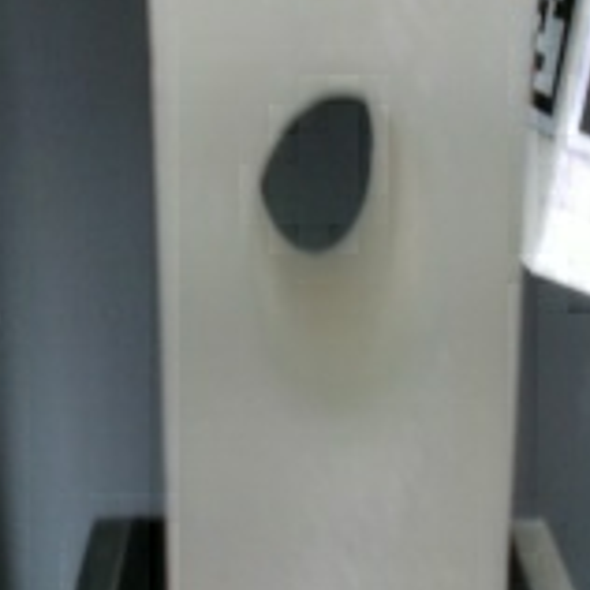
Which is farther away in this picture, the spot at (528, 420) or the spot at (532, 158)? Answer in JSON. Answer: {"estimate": "spot at (528, 420)"}
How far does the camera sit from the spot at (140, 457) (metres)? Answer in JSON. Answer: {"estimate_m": 0.177}
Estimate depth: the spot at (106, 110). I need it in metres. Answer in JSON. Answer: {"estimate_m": 0.157}
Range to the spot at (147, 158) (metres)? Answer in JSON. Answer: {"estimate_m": 0.161}
